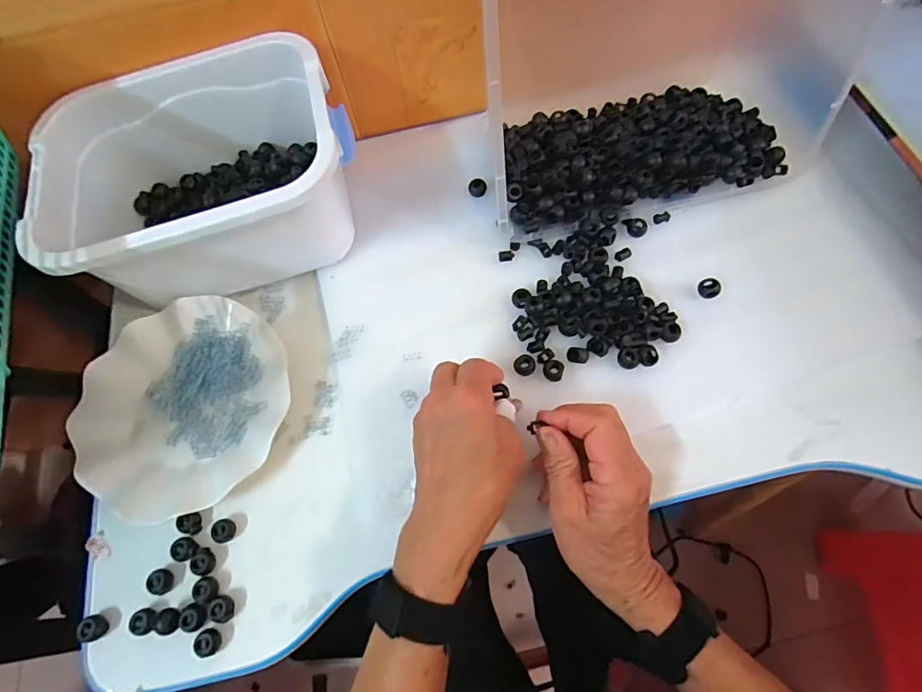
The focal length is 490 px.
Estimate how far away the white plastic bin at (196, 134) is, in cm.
44.3
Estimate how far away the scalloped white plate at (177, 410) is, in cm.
41.9
